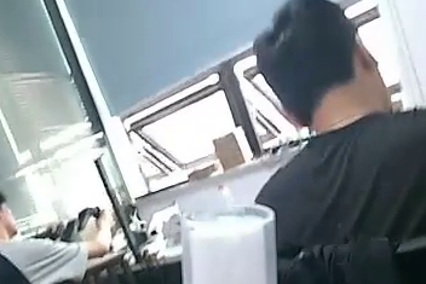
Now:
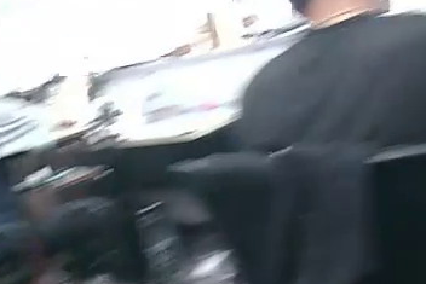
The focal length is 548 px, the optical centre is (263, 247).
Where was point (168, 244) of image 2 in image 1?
out of view
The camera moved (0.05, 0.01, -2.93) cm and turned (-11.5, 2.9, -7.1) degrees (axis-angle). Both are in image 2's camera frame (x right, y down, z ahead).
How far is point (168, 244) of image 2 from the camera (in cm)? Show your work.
In image 1: out of view, so can't triangulate
Depth: about 222.0 cm
